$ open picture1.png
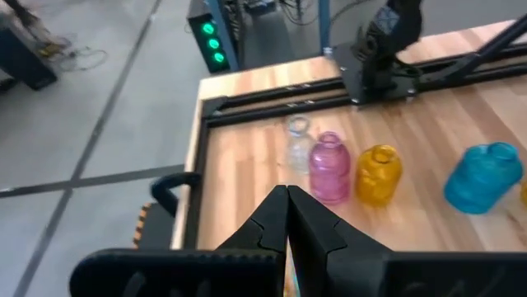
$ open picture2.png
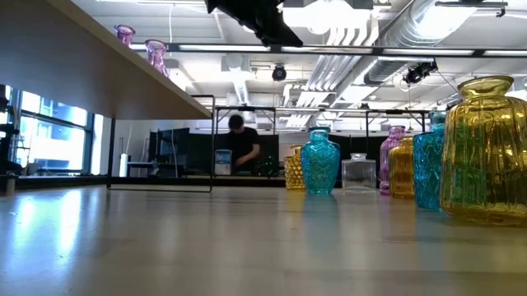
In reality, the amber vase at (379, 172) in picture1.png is 5.8 centimeters wide.
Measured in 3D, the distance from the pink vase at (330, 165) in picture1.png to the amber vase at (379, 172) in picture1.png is 6.6 centimeters.
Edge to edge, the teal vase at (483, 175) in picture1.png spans 6.6 centimeters.
